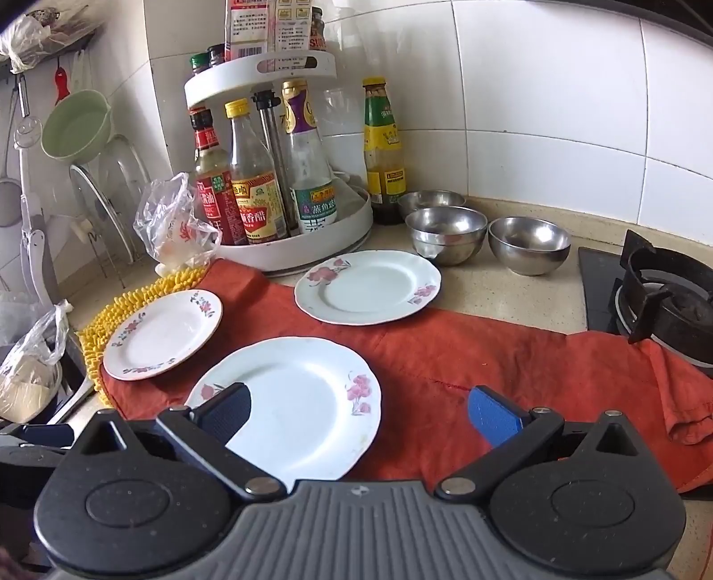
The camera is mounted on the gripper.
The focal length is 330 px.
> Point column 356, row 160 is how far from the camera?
It's about 64.9 centimetres away.
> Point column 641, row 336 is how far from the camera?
It's about 23.8 centimetres away.
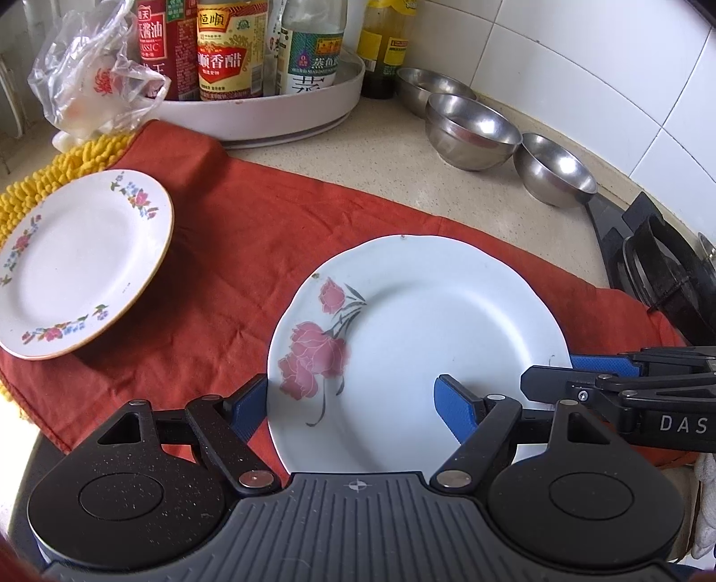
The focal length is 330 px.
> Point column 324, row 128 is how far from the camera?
It's about 33.0 centimetres away.
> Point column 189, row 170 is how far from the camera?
It's about 24.2 centimetres away.
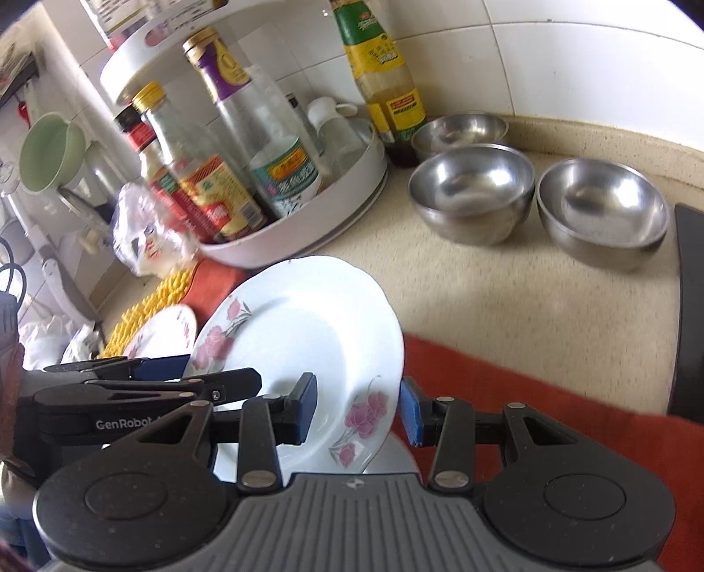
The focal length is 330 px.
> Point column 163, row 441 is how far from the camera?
It's about 7.1 centimetres away.
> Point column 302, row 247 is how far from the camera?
It's about 35.9 centimetres away.
